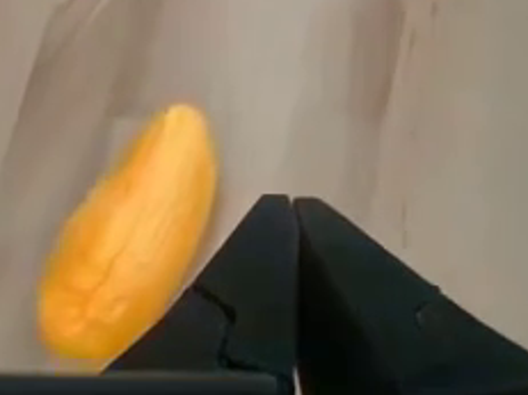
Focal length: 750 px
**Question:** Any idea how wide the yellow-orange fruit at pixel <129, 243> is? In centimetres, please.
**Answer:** 5.4 centimetres.

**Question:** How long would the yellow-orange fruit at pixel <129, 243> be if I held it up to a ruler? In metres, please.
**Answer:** 0.114 metres.

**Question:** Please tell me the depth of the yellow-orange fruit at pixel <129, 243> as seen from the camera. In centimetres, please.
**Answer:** 30.4 centimetres.

